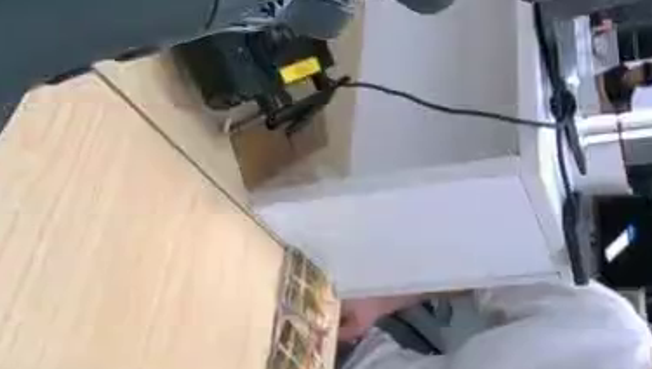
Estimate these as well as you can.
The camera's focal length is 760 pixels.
<question>Is it the case that the surface at (532, 70) is closer to the camera than the surface at (72, 317)? True or false?</question>
<answer>False.</answer>
<question>How much farther into the scene does the surface at (456, 256) lie than the surface at (258, 79) (centimetres)?</question>
<answer>Approx. 11.8 centimetres.</answer>
<question>Please estimate how far the surface at (72, 317) lies from the surface at (209, 331). Answer in centimetres.</question>
<answer>Approx. 14.2 centimetres.</answer>
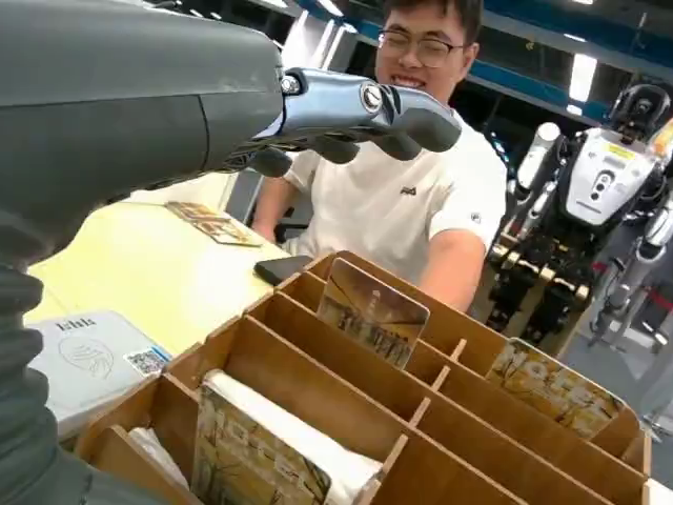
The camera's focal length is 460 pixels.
<question>Is it the case that the surface at (541, 448) is closer to the camera than the surface at (576, 248)? True or false?</question>
<answer>True.</answer>
<question>How much farther into the scene does the surface at (404, 205) lie than the surface at (436, 410) (centimetres)?</question>
<answer>Approx. 66.2 centimetres.</answer>
<question>Please estimate how far the surface at (436, 410) lies from the surface at (576, 248). Answer in centimetres.</question>
<answer>Approx. 206.1 centimetres.</answer>
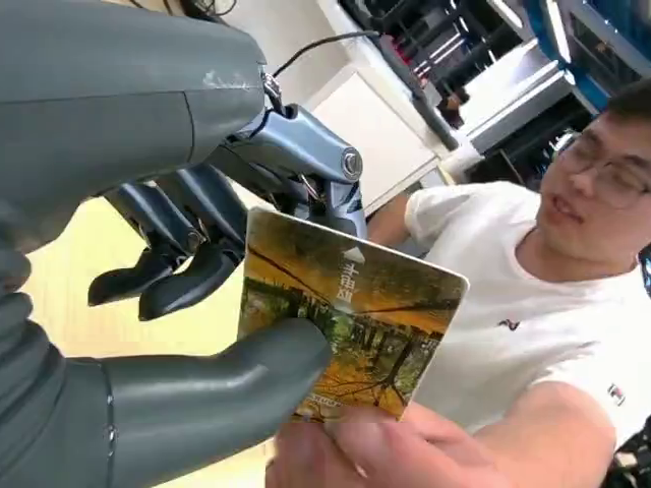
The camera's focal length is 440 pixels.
<question>Is it the case that the surface at (40, 263) is closer to the camera than the surface at (167, 337)? True or false?</question>
<answer>True.</answer>
<question>How much farther into the scene does the surface at (390, 169) lie than the surface at (398, 109) (centimetres)?</question>
<answer>Approx. 7.4 centimetres.</answer>
<question>Please estimate how far the surface at (55, 268) lies from the surface at (390, 169). Answer in centimetres.</question>
<answer>Approx. 36.6 centimetres.</answer>
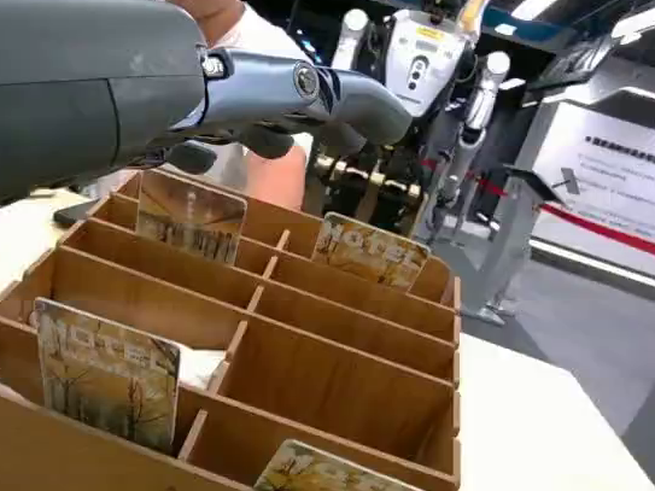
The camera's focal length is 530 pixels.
<question>Is it the case that the surface at (420, 474) is closer to the camera than the surface at (222, 212)? True or false?</question>
<answer>True.</answer>
<question>How much farther into the scene does the surface at (175, 316) lie than the surface at (368, 485) (centimetres)?</question>
<answer>Approx. 7.5 centimetres.</answer>
<question>Please estimate how far the surface at (368, 421) lies from the surface at (368, 485). Answer in centimetres.</question>
<answer>Approx. 8.2 centimetres.</answer>
